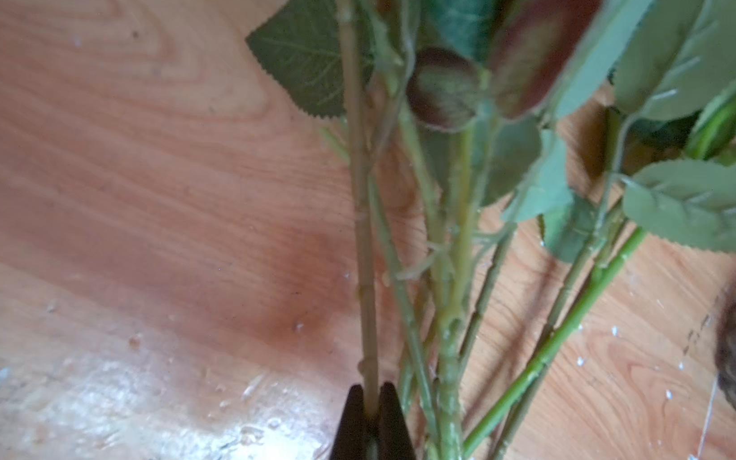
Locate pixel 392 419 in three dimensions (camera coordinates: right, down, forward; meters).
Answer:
(0.006, 0.045, 0.077)

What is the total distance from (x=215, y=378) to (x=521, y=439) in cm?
14.3

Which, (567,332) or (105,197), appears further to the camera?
(567,332)

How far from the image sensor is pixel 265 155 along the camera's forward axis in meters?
0.108

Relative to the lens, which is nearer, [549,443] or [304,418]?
[304,418]

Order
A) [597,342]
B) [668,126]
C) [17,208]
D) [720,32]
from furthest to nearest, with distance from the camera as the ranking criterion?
[597,342] → [668,126] → [720,32] → [17,208]

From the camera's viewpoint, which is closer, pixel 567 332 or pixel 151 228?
pixel 151 228

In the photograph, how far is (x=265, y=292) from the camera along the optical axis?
110mm

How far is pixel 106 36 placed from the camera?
9.3cm

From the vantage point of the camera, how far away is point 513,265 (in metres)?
0.144

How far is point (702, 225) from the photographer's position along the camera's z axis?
115 millimetres

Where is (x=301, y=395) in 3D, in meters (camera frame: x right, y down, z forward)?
(-0.025, 0.058, 0.115)

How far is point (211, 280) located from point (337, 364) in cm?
5.5

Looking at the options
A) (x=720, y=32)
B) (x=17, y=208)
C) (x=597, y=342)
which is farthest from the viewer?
(x=597, y=342)

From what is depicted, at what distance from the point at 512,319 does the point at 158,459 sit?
0.149m

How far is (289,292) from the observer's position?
4.42 inches

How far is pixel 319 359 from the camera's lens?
116mm

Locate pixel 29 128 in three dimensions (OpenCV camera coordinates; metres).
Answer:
(-0.098, -0.028, 0.088)

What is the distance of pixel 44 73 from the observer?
0.291 feet

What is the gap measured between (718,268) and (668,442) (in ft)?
0.355

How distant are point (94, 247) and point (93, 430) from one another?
0.053m

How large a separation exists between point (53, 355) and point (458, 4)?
0.145 metres

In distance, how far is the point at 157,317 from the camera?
100 millimetres
